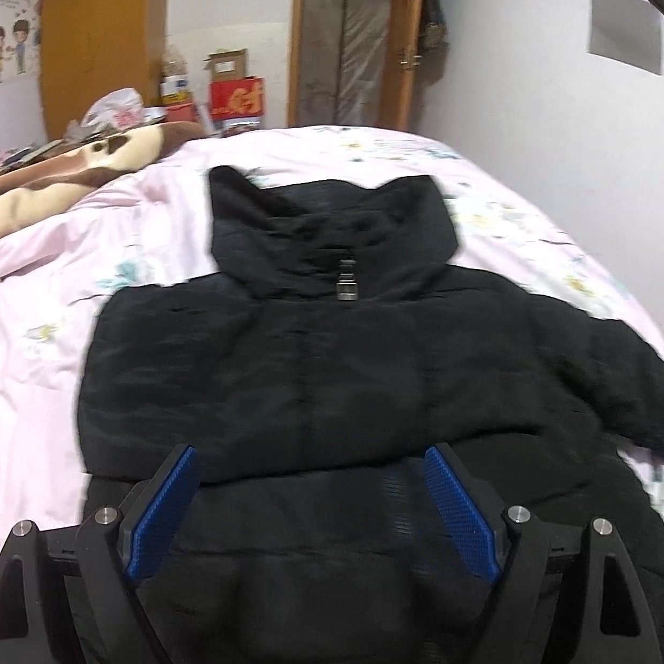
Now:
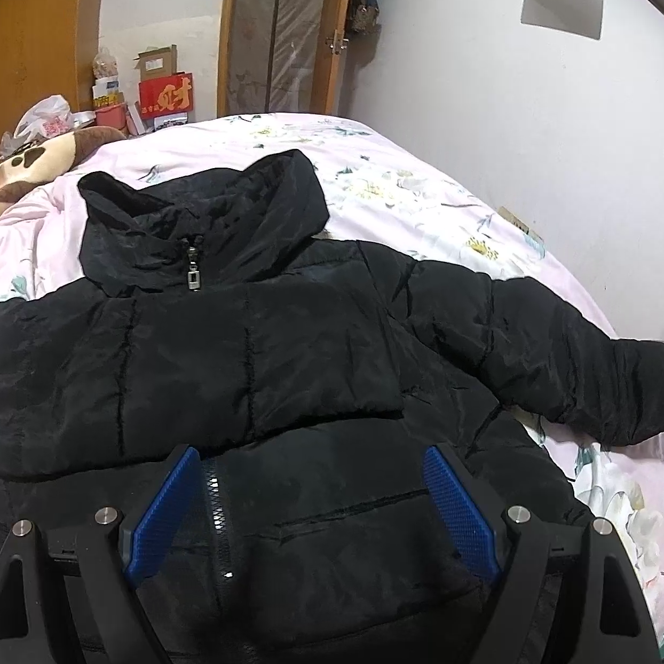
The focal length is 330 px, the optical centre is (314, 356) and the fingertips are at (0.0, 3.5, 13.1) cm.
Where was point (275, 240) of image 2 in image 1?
[422, 263]
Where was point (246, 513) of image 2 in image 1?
[426, 519]
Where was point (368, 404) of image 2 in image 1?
[520, 421]
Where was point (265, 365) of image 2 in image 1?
[443, 382]
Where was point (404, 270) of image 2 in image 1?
[526, 302]
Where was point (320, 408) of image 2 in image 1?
[486, 423]
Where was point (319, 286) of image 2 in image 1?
[476, 313]
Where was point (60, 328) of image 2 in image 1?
[224, 325]
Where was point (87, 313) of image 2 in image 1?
[250, 313]
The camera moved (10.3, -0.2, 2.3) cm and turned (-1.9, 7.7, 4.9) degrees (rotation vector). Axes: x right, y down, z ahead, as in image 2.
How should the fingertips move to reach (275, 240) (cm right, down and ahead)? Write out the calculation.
Same point in image 1: (422, 263)
Lens distortion: too large to triangulate
Depth ≈ 31.8 cm
Right of the camera ≈ -4.0 cm
Down from the camera ≈ -11.8 cm
From the fingertips = (right, down, depth) − fingertips = (-4.0, -11.8, 31.8) − (0.0, 3.5, 13.1) = (-4.0, -15.3, 18.7) cm
Between the fingers? no
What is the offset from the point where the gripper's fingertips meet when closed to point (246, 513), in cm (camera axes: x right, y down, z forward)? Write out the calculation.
Same point in image 1: (426, 519)
Lens distortion: too large to triangulate
Depth ≈ 18.0 cm
Right of the camera ≈ -4.1 cm
Down from the camera ≈ 9.5 cm
From the fingertips = (right, down, depth) − fingertips = (-4.1, 9.5, 18.0) − (0.0, 3.5, 13.1) = (-4.1, 6.0, 4.9) cm
Between the fingers? no
